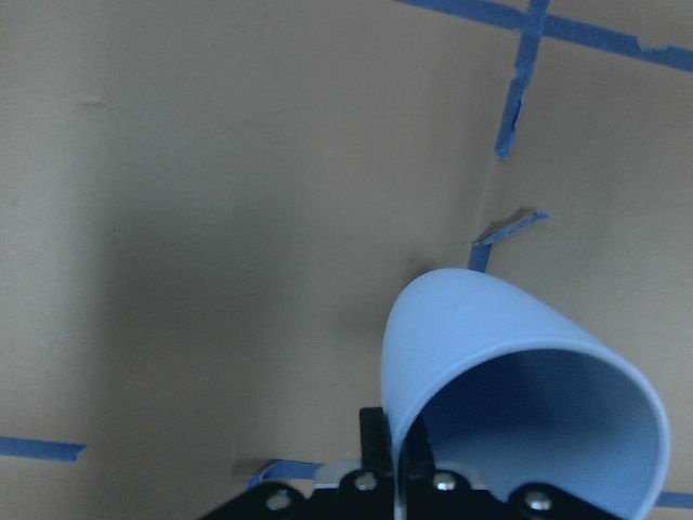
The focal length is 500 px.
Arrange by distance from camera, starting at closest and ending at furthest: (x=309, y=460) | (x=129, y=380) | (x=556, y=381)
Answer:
(x=556, y=381) → (x=129, y=380) → (x=309, y=460)

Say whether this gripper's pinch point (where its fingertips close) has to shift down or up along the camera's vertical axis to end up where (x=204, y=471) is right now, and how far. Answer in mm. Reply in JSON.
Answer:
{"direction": "down", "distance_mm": 52}

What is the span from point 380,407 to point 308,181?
0.397ft

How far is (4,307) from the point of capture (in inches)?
9.17

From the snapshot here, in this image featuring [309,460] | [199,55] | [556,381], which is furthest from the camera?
[309,460]

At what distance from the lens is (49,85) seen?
217mm

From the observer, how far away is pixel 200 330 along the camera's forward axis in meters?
0.247

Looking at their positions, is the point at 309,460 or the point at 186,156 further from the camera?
the point at 309,460

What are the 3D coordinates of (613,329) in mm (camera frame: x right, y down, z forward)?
(144, 39, 274)

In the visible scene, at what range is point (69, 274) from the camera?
0.234 metres

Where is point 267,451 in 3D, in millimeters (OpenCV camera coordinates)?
(-44, 101, 263)

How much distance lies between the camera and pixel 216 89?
0.742 ft

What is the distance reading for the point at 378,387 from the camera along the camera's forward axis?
26.4 centimetres

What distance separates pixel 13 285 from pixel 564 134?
0.899ft

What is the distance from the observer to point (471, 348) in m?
0.150

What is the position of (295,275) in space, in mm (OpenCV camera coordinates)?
(-28, 8, 247)

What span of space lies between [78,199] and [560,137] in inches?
9.14

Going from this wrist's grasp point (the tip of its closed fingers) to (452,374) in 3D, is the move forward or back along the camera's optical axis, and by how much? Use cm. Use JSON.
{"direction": "back", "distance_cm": 1.8}

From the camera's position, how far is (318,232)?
24.4 centimetres

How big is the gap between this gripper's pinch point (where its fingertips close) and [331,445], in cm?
11.6

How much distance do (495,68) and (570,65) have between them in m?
0.038

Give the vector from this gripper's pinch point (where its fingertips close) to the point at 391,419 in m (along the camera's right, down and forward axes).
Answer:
(0.000, -0.012, -0.014)

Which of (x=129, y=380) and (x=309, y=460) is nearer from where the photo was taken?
(x=129, y=380)

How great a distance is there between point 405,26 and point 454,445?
0.612 feet

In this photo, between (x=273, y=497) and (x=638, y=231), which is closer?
(x=273, y=497)

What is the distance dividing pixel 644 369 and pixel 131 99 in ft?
0.988

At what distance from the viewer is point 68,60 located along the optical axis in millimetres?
216
